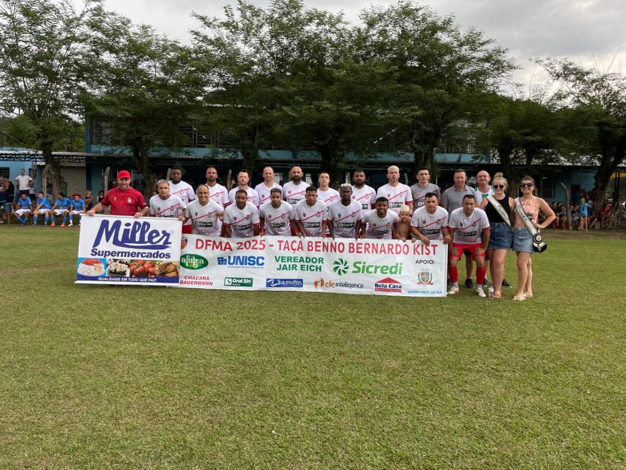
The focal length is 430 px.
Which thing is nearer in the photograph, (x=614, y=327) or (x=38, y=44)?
(x=614, y=327)

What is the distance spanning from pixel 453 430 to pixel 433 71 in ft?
73.3

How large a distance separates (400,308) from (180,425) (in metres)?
3.68

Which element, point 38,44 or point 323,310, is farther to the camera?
point 38,44

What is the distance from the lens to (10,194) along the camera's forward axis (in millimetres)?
21281

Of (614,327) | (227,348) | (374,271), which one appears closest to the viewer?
(227,348)

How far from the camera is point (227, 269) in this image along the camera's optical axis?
22.5ft

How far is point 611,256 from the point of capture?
11828mm

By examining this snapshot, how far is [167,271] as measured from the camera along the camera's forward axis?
6.84 metres

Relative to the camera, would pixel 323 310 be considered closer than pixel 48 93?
Yes

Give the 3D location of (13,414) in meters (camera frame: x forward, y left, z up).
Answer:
(2.83, 1.95, -1.17)

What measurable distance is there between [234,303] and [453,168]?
27821 millimetres

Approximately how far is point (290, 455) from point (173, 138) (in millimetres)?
23229

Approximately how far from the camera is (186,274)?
6887 millimetres

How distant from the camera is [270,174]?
8148 mm

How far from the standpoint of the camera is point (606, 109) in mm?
21859

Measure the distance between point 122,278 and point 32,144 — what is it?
19.4m

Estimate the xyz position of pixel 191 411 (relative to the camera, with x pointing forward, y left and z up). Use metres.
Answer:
(2.95, 0.83, -1.20)

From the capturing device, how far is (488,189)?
7.13 m

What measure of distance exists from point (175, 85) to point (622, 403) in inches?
868

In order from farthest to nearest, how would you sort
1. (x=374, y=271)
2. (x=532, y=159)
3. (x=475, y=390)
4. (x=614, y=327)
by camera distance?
(x=532, y=159), (x=374, y=271), (x=614, y=327), (x=475, y=390)

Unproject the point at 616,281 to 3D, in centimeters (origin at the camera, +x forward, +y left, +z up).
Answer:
(793, -556, -85)

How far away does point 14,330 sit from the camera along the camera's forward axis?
14.8 ft
